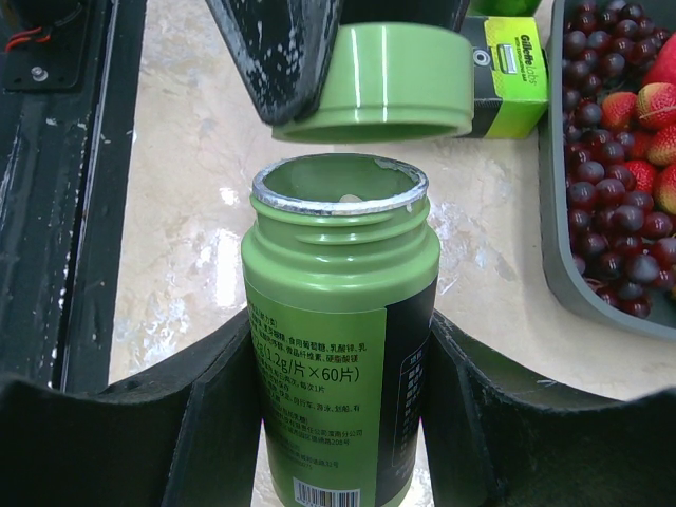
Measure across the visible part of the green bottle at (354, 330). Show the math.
Real size ≈ 4.3 cm
Edges: (251, 330), (429, 330)
Apparent size = 429 - 251 = 178 px
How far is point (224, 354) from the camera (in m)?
0.09
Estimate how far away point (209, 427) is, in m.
0.08
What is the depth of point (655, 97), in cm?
33.9
